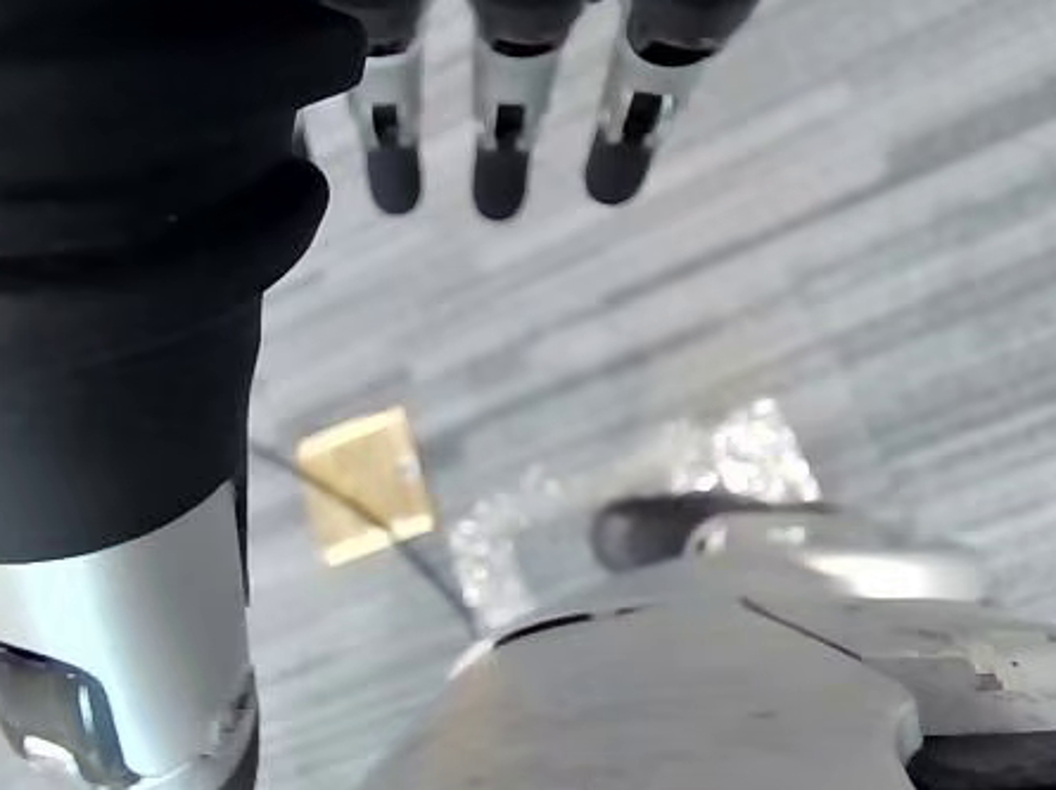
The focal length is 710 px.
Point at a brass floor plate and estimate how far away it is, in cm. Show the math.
Position in the image: (395, 492)
Endpoints: (307, 502), (422, 471)
Apparent size = sqrt((422 - 307)^2 + (502 - 471)^2) = 119 px
True size: about 11.5 cm
Depth = focal length * true size / apparent size = 710 * 11.5 / 119 = 68.6 cm
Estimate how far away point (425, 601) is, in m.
0.64
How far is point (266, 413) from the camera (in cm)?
68.4
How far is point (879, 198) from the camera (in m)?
0.60
